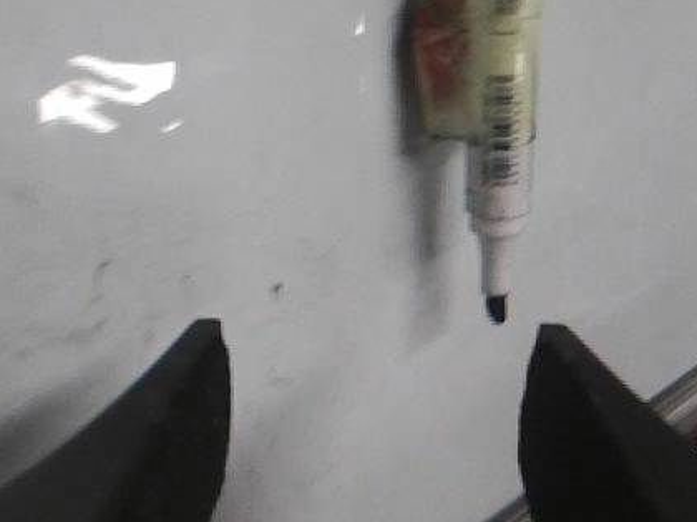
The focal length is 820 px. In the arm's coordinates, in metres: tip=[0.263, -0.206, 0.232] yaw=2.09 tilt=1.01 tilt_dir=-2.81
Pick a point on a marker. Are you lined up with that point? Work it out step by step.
Marker: pixel (506, 63)
Spot straight below the gripper: (266, 502)
Offset right in the image ≈ 0.025 m
Offset up in the image ≈ 0.068 m
Image right, in the arm's axes = (cos(yaw), sin(yaw)) = (cos(2.09), sin(2.09)) = (-0.496, 0.868)
Image up, in the arm's axes = (-sin(yaw), cos(yaw)) = (-0.868, -0.496)
Move = offset right × image right + offset up × image up = 0.025 × (-0.496, 0.868) + 0.068 × (-0.868, -0.496) = (-0.071, -0.012) m
New position = tip + move = (0.263, -0.206) + (-0.071, -0.012) = (0.192, -0.218) m
Length of the move = √((-0.071)² + (-0.012)²) = 0.072 m
Lined up (within 0.02 m)? 0.072 ≥ 0.02, so no
